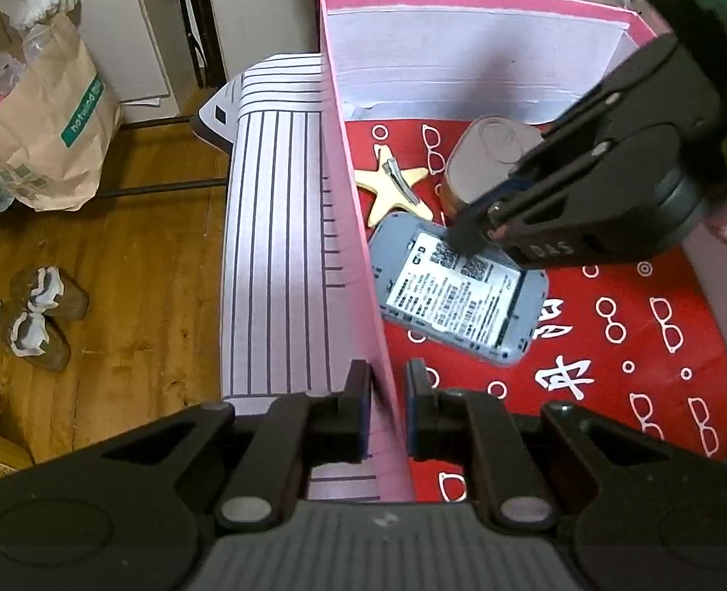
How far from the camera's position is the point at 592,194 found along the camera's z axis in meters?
0.134

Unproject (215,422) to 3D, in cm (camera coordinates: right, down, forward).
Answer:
(-2.8, 2.4, 8.4)

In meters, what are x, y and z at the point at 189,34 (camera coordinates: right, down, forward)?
(-0.487, -0.703, 1.101)

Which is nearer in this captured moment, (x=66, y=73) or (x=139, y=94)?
(x=66, y=73)

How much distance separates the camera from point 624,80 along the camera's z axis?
6.46 inches

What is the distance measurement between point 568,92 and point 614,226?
0.223 meters

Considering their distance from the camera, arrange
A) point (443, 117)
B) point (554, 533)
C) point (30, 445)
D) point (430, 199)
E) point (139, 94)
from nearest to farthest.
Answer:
point (554, 533) → point (430, 199) → point (443, 117) → point (30, 445) → point (139, 94)

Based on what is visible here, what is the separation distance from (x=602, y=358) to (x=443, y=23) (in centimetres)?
21.0

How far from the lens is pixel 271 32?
3.004 feet

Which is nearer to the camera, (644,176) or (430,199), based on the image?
(644,176)

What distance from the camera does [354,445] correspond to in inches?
3.78

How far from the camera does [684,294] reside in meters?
0.234

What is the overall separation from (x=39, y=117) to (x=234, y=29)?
458 mm

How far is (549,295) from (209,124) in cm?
34.9

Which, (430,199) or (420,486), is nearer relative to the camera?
(420,486)

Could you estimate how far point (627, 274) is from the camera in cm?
24.6

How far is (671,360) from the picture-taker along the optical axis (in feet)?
0.724

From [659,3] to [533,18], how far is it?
191mm

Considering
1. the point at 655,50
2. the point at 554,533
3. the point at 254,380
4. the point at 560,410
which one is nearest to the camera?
the point at 554,533

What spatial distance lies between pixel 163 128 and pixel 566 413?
1.316 meters

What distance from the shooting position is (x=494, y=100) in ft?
0.967

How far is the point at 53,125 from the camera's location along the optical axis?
28.96 inches

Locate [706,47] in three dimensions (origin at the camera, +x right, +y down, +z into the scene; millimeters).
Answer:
(84, -59, 82)
